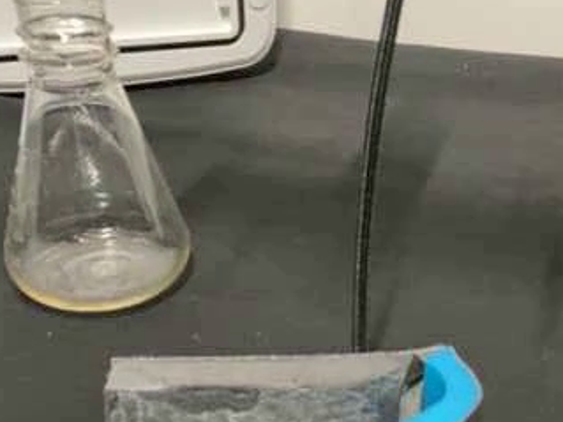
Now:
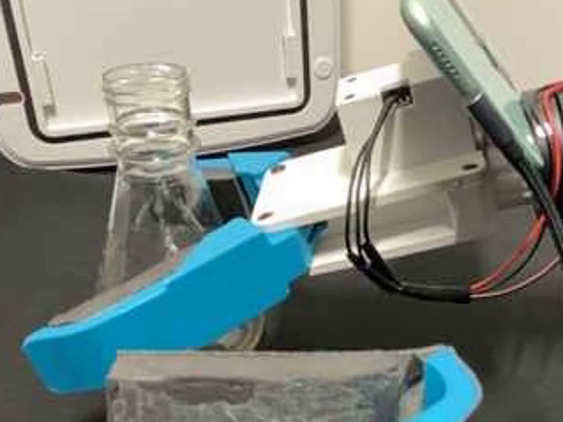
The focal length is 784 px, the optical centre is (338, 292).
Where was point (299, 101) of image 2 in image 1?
[232, 32]
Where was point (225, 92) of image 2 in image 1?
[152, 19]
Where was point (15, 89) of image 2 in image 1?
out of view
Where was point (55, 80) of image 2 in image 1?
out of view
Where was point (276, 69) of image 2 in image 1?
out of view
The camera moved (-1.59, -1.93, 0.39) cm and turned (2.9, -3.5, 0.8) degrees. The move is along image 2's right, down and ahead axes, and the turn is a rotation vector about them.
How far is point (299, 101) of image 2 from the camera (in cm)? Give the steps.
In image 1: (232, 32)
Lens distortion: small
Corrected for the turn = (232, 32) rotated by (-2.9, 3.5, -0.8) degrees = (278, 78)
Parallax in y = 78 - 101 = -23 px
Pixels from centre = 78 - 292 = -214 px
Depth = (focal length · move down - pixels from centre · move ahead) / parallax = (784 · (-1.93) - (-214) · 0.39) / (-23) = (-1513.12 - (-83.46)) / (-23) = -1429.66 / (-23) = 62.2 cm
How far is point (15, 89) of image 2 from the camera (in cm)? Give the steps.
In image 1: out of view, so can't triangulate
Depth ≈ 55.7 cm
